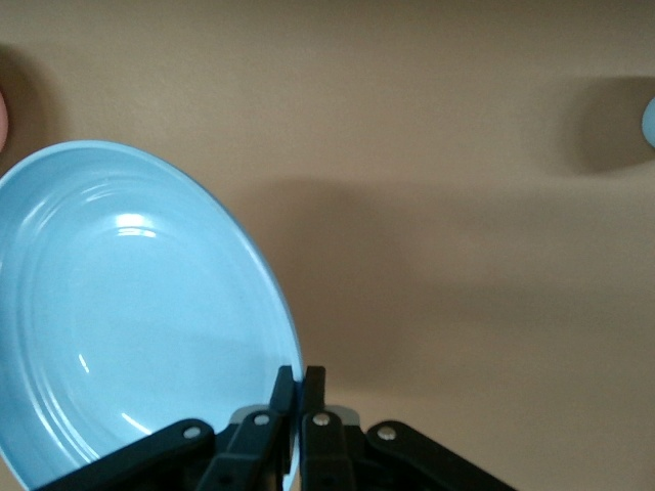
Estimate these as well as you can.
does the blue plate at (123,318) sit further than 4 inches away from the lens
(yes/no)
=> yes
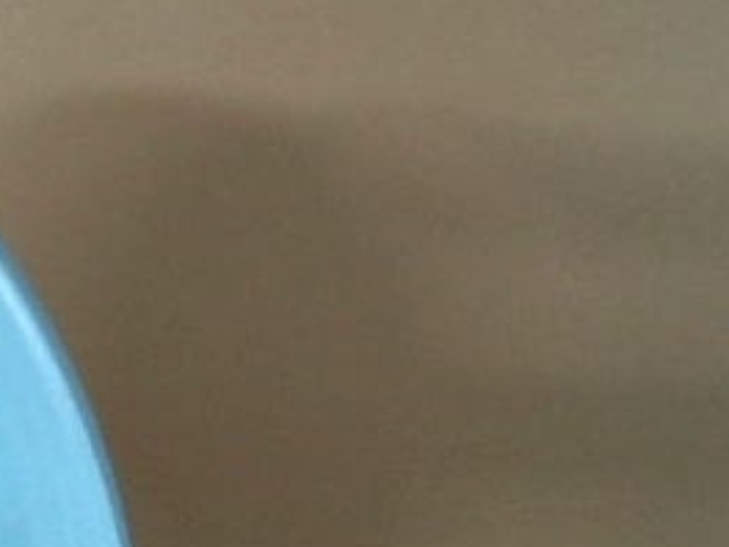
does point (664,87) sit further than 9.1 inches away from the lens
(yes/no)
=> yes
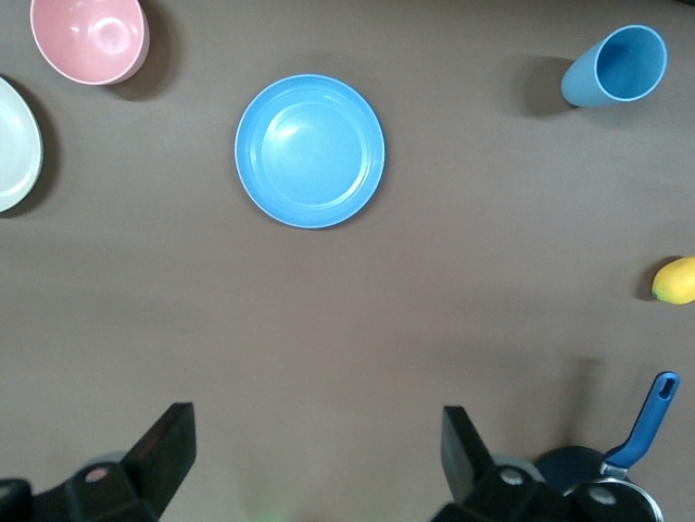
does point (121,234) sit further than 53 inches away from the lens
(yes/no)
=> no
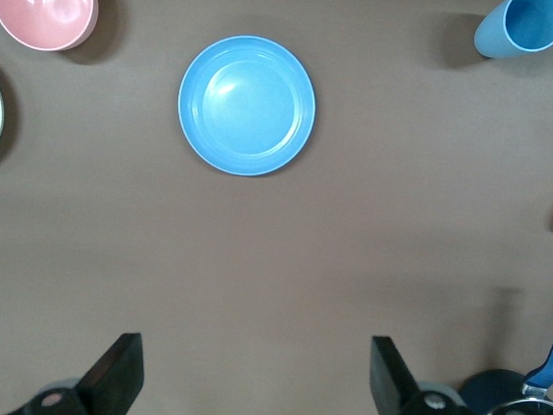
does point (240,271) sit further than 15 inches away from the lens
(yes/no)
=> yes
